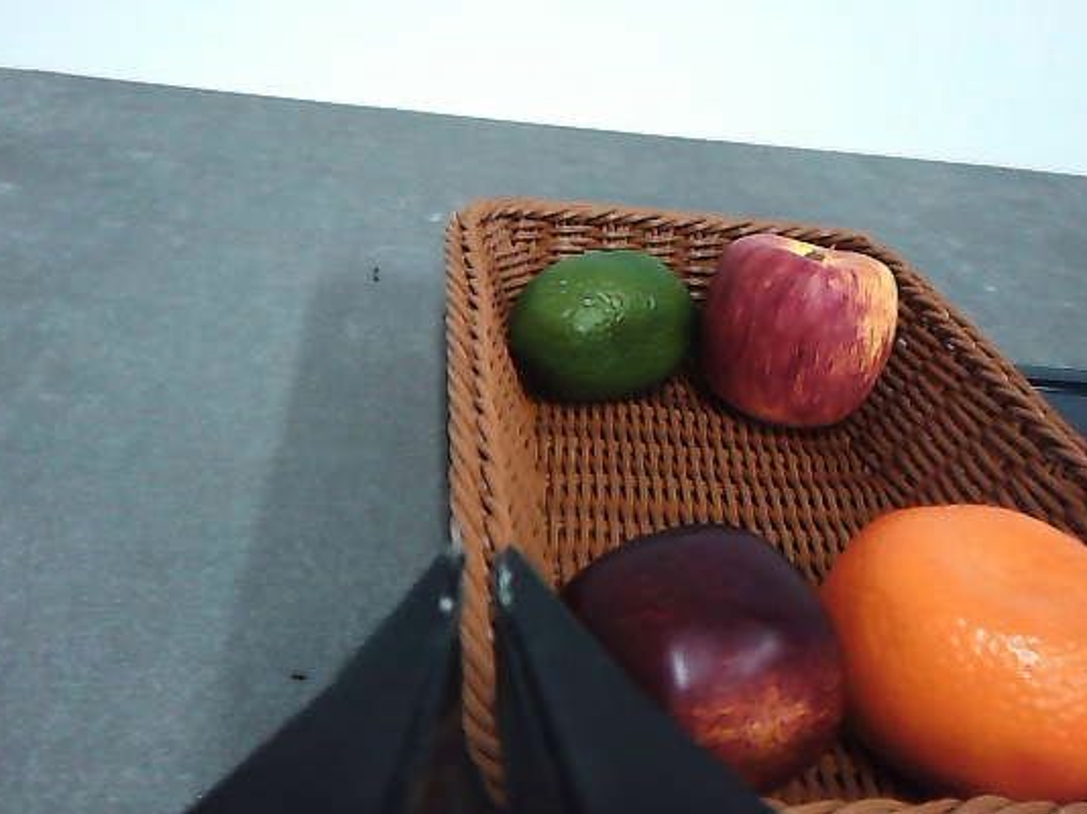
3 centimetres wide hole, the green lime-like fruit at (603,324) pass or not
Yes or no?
No.
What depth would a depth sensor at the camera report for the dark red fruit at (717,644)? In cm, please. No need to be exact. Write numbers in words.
Nineteen centimetres.
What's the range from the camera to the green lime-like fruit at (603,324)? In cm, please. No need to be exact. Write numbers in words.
Thirty-four centimetres.
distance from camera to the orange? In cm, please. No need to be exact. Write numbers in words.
Twenty centimetres.
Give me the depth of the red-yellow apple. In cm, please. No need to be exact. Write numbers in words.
Thirty-three centimetres.
